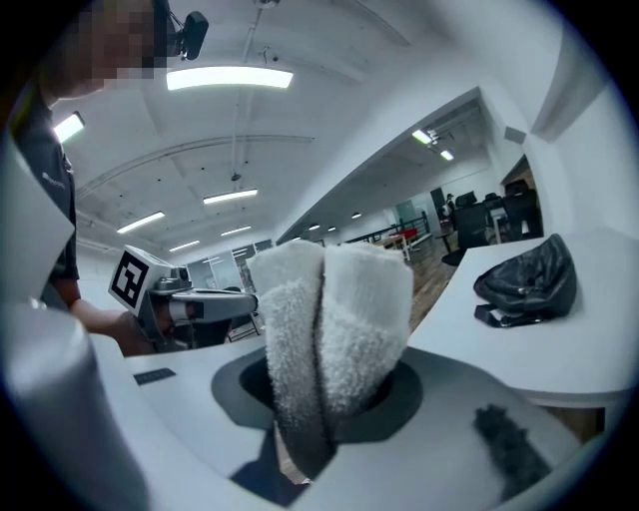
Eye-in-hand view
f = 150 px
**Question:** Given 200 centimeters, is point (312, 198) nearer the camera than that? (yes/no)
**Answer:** No.

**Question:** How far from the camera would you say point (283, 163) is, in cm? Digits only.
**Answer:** 361.2

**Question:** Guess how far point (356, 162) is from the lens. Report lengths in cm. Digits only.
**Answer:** 218.2

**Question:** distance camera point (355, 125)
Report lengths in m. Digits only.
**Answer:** 1.913

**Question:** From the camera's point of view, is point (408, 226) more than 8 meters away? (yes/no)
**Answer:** No.

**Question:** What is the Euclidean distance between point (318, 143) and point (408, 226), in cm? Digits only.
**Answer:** 427.2

